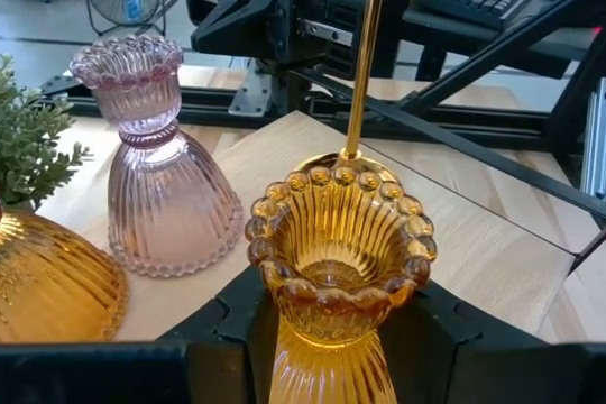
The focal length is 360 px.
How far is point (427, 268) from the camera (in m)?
0.069
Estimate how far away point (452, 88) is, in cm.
43.6
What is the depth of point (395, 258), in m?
0.070
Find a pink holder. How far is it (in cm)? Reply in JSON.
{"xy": [161, 191], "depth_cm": 15.6}
